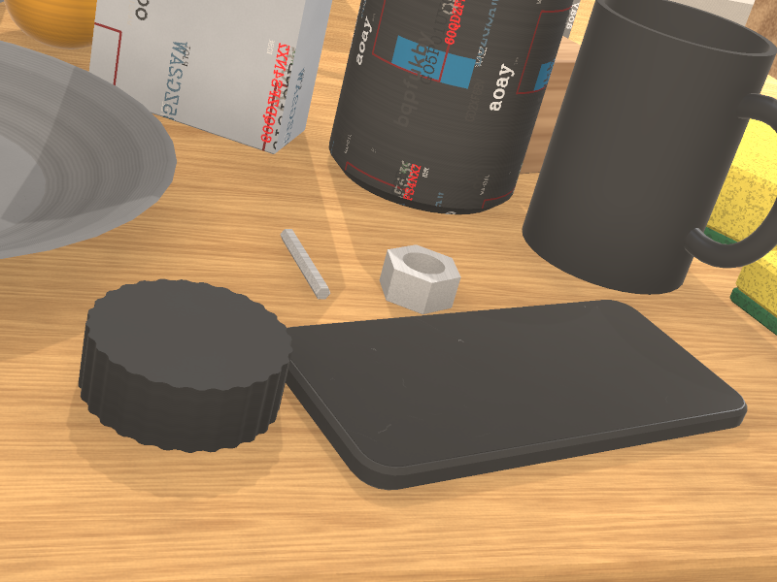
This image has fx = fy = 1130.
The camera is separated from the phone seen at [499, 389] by 36.2cm.
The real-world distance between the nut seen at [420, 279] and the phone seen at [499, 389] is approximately 6.2cm.
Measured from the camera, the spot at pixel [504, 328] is 39.9cm away.
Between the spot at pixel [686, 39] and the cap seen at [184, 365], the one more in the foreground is the cap seen at [184, 365].
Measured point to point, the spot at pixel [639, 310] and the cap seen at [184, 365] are 21.7cm apart.
